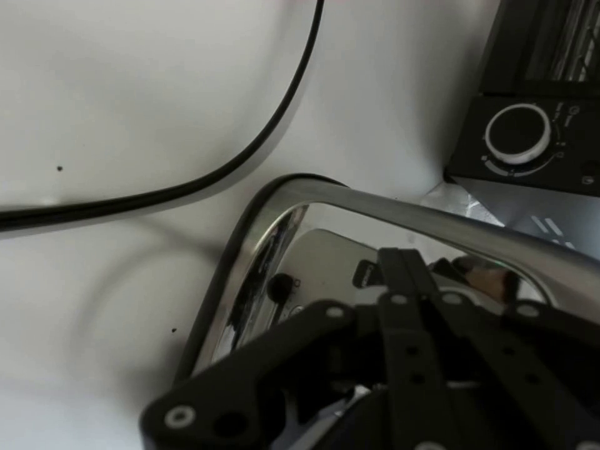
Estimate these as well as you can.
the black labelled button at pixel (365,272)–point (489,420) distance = 10.3 cm
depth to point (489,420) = 8.5 cm
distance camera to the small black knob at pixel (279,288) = 20.0 cm
